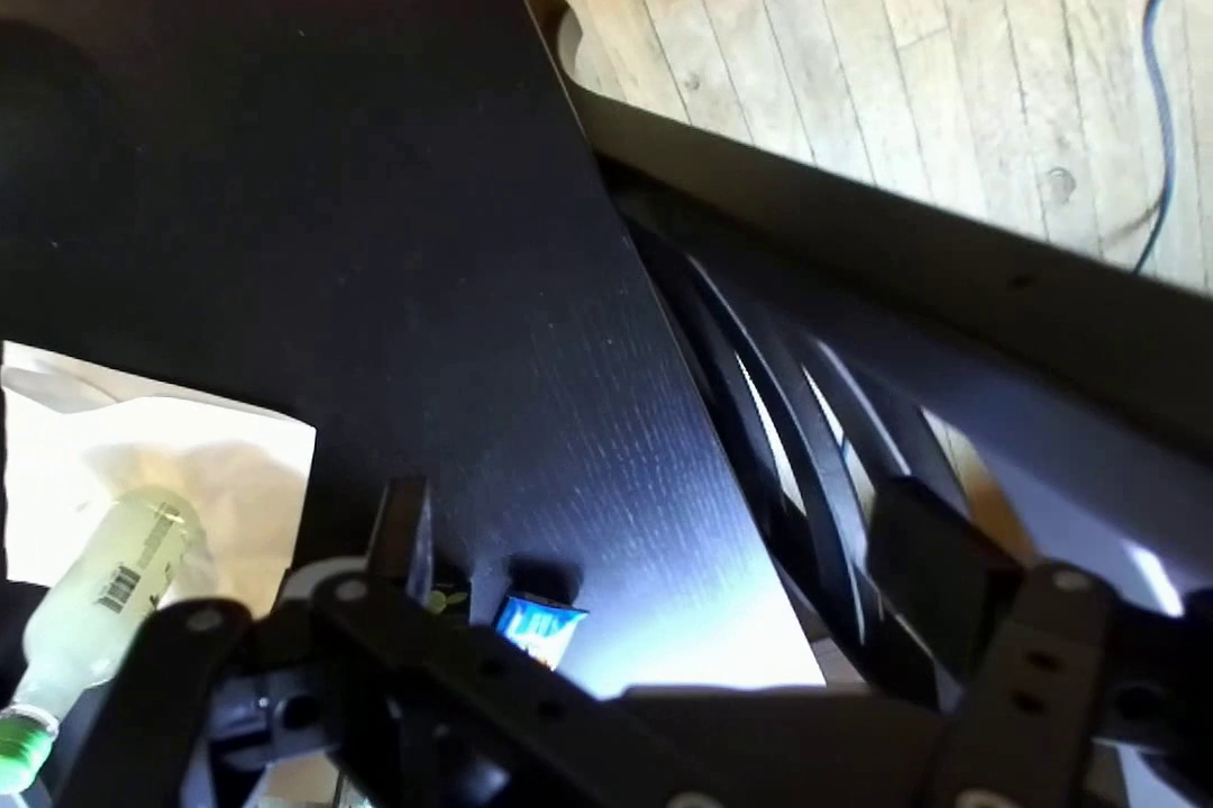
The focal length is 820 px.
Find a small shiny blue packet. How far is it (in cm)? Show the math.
Pixel: (536, 624)
Edges: (503, 604), (570, 641)
Apparent size = √((570 - 503)² + (641 - 604)²) = 77 px
True size ≈ 4.6 cm
Distance = focal length × true size / apparent size = 820 × 4.6 / 77 = 49.0 cm
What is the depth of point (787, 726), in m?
0.091
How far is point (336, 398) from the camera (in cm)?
42.9
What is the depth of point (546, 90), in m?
0.348
